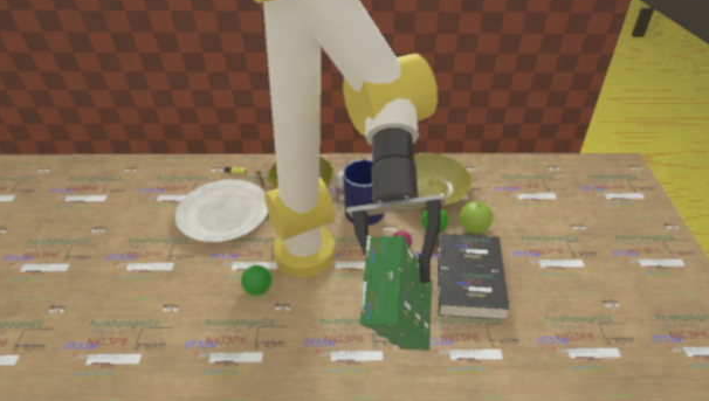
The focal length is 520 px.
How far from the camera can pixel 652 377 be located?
0.841 m

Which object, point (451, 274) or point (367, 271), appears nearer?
point (367, 271)

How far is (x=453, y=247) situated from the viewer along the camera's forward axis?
3.370ft

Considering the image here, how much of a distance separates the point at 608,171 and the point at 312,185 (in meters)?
0.775

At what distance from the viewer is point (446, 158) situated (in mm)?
1236

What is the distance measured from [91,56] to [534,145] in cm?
134.8

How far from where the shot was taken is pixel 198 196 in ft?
3.880

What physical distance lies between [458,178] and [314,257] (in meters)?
0.408

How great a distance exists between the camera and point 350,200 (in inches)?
42.80

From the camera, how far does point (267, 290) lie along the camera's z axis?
3.201 feet

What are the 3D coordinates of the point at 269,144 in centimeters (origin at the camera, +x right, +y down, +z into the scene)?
(-27.1, -17.9, 170.0)

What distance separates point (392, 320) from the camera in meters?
0.515

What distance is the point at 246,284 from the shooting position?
95.7cm

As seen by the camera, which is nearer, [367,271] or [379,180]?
[367,271]

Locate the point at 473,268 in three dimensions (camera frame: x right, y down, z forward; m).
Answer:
(0.226, 0.130, 0.985)

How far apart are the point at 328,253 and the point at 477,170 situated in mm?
458

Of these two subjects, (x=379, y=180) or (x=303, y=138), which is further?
(x=303, y=138)
